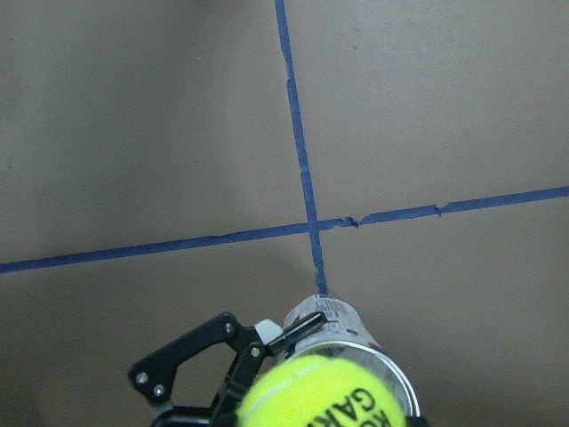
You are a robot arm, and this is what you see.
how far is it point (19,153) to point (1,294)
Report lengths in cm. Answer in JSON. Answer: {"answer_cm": 15.3}
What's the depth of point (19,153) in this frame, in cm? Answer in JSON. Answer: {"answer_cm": 45.3}
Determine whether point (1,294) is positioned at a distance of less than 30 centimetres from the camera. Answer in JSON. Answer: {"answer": false}
